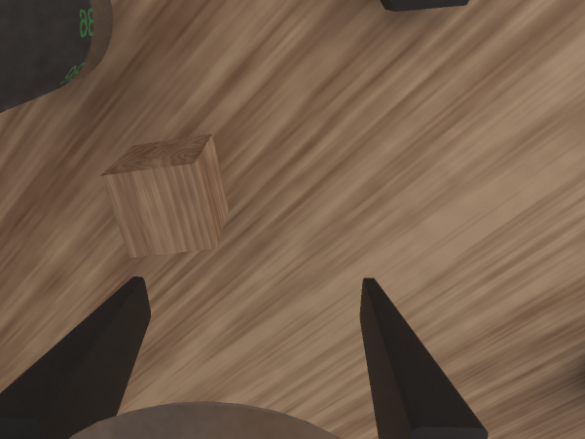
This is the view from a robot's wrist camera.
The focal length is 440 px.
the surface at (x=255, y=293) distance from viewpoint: 18.5 centimeters
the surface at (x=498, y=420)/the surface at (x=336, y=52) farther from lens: the surface at (x=498, y=420)
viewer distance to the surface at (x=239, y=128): 15.2 centimeters
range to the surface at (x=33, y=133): 15.3 centimeters
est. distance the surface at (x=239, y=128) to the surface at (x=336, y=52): 4.1 centimeters
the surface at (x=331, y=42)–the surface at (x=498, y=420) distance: 19.5 centimeters
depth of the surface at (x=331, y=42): 13.8 centimeters
